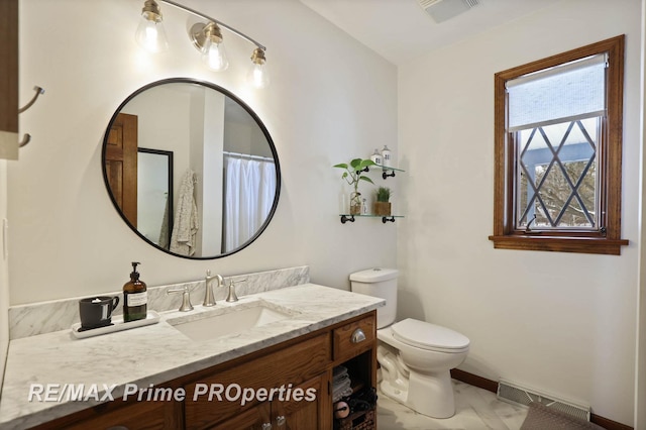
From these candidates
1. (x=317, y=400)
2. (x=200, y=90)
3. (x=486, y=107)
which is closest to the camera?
(x=317, y=400)

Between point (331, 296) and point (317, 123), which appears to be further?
point (317, 123)

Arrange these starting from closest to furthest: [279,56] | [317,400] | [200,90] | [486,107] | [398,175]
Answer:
[317,400] < [200,90] < [279,56] < [486,107] < [398,175]

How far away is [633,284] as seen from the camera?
5.51 ft

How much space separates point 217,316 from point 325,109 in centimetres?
143

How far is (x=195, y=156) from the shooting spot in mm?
1461

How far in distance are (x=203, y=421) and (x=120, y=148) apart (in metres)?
1.05

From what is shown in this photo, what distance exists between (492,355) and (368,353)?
1.22m

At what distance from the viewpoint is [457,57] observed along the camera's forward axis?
235 centimetres

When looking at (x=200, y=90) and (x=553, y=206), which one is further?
(x=553, y=206)

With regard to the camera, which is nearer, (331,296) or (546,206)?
(331,296)

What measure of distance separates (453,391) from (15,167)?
8.67 feet

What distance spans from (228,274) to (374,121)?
5.34 ft

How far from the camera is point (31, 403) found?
66cm

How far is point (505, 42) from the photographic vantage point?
2.14m

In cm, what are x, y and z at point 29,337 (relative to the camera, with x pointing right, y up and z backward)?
(-97, -41, -103)

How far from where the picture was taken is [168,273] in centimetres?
137

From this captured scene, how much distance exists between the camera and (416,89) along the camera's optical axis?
2574mm

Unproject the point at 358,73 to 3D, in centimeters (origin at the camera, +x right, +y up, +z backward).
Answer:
(27, 106, -231)

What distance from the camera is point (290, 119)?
1.84 meters

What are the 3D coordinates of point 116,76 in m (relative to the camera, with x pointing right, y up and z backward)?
(-0.83, 0.56, -1.24)

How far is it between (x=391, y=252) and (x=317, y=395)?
1.55 m

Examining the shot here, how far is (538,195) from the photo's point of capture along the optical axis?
2.11 m
